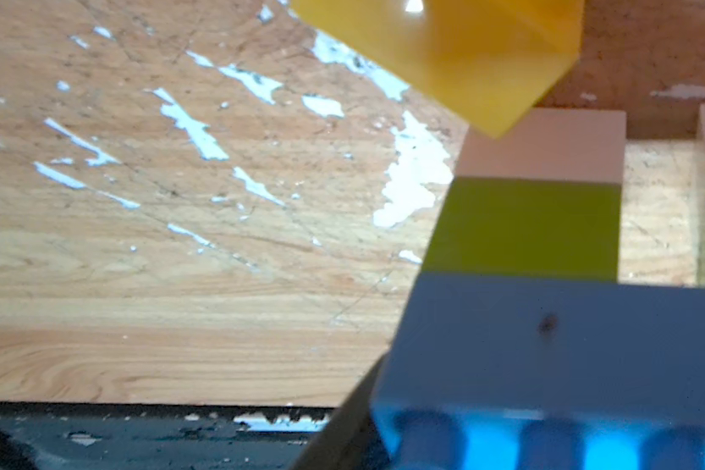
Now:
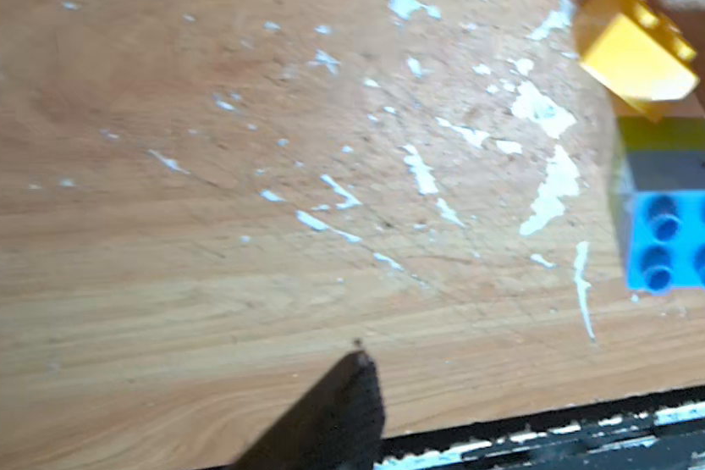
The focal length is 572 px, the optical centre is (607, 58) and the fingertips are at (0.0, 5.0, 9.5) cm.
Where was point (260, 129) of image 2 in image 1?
out of view
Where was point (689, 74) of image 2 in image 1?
[555, 56]
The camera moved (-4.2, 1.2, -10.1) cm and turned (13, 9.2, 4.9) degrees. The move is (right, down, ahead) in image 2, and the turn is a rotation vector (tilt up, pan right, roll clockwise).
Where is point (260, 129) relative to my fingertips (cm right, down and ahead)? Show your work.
In image 1: out of view, so can't triangulate
Depth: about 18.9 cm
Right of the camera = (x - centre x) * depth / focal length = (260 - 607) * 18.9 / 572 = -11.5 cm
Down from the camera = (y - centre y) * depth / focal length = (129 - 58) * 18.9 / 572 = 2.3 cm
From the fingertips = (right, down, depth) - fingertips = (-11.5, 2.3, 18.9) - (0.0, 5.0, 9.5) = (-11.5, -2.7, 9.4) cm
If I closed now, would that point be between the fingertips? no
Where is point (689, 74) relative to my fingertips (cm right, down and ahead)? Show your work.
In image 1: (555, 56)
Lens distortion: small
Without the rotation = (555, 56) rotated by (-13, -9.2, -4.9) degrees = (463, 199)
Parallax in x = 463 - 689 = -226 px
Pixels from centre = 463 - 607 = -144 px
Depth = (focal length * move right - pixels from centre * move ahead) / parallax = (572 * (-4.2) - (-144) * (-10.1)) / (-226) = (-2402.4 - 1454.4) / (-226) = -3856.8 / (-226) = 17.1 cm
Right of the camera = (x - centre x) * depth / focal length = (689 - 607) * 17.1 / 572 = 2.5 cm
Down from the camera = (y - centre y) * depth / focal length = (74 - 58) * 17.1 / 572 = 0.5 cm
From the fingertips = (right, down, depth) - fingertips = (2.5, 0.5, 17.1) - (0.0, 5.0, 9.5) = (2.5, -4.5, 7.6) cm
If I closed now, would that point be between the fingertips? no
